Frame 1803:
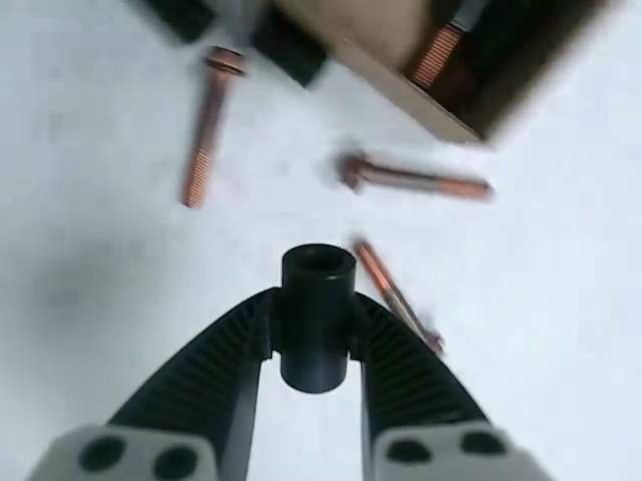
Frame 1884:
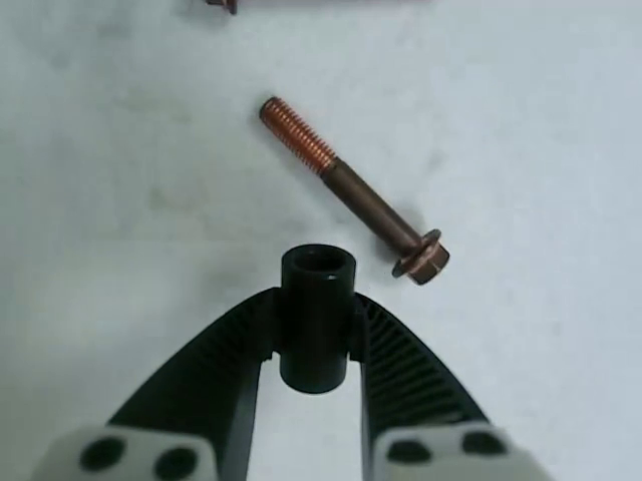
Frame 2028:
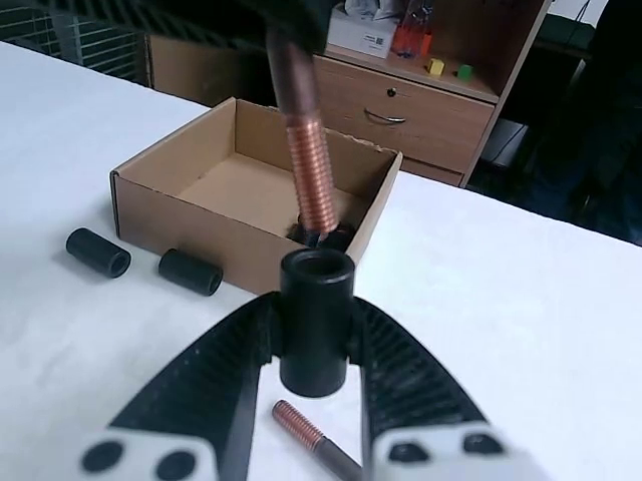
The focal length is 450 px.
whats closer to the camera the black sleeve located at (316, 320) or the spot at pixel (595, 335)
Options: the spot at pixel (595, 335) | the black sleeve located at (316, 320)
the black sleeve located at (316, 320)
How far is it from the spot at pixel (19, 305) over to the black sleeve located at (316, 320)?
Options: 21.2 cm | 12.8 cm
21.2 cm
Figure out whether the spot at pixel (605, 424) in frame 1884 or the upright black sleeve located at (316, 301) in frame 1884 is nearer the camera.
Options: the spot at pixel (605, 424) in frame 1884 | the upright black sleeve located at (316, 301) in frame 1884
the upright black sleeve located at (316, 301) in frame 1884
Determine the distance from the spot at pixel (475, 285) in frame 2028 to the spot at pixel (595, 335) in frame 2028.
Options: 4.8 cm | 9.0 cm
9.0 cm
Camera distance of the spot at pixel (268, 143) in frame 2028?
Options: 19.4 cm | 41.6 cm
41.6 cm
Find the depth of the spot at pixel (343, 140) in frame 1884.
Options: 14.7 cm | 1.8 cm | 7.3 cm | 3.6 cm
14.7 cm
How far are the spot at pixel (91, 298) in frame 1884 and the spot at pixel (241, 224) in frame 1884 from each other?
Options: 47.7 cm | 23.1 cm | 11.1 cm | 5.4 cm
5.4 cm
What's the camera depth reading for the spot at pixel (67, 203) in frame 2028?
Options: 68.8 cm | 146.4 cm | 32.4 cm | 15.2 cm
32.4 cm
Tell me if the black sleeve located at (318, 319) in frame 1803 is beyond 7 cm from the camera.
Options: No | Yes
Yes
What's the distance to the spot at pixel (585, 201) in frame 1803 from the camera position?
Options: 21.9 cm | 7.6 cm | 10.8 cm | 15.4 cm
21.9 cm
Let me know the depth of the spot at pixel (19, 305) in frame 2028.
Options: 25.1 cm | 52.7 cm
25.1 cm
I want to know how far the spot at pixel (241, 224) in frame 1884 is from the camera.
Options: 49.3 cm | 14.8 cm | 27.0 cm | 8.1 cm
14.8 cm
